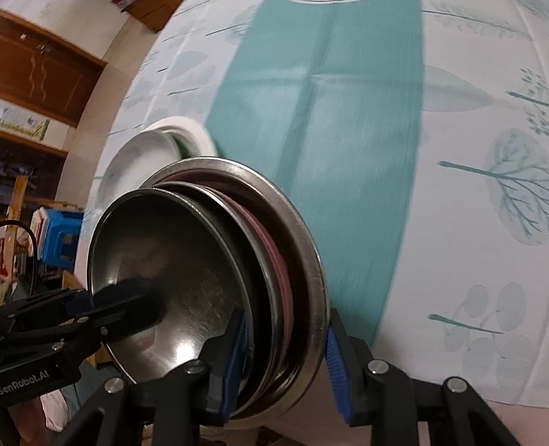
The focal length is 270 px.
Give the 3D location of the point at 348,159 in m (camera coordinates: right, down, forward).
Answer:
(0.062, -0.054, 0.217)

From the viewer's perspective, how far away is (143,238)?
0.447 ft

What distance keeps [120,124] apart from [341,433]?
535 mm

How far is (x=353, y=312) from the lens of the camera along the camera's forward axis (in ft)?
0.632

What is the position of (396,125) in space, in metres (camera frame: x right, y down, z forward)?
(0.103, -0.085, 0.203)

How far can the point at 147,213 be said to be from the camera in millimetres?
129

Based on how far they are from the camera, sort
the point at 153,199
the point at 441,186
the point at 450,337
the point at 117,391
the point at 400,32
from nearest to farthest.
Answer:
1. the point at 117,391
2. the point at 153,199
3. the point at 450,337
4. the point at 441,186
5. the point at 400,32

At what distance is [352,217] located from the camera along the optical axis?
0.207 meters

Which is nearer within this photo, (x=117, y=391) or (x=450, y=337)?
(x=117, y=391)

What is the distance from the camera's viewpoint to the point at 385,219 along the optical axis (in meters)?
0.196

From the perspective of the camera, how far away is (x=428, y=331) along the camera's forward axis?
0.542 feet

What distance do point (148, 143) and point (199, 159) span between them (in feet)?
0.685

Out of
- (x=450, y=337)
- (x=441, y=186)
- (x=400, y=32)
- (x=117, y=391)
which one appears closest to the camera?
(x=117, y=391)

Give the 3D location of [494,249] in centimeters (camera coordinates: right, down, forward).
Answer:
(16.6, 1.6, 15.3)

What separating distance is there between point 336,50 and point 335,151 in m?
0.127

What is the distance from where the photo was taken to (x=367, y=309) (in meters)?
0.189

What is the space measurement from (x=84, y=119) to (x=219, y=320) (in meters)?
3.323

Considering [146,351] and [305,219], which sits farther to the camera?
[305,219]

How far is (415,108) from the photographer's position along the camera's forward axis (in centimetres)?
19.8

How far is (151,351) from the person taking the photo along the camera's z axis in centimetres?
13.8

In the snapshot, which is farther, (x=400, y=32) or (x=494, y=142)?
(x=400, y=32)

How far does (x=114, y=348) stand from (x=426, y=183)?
249 millimetres
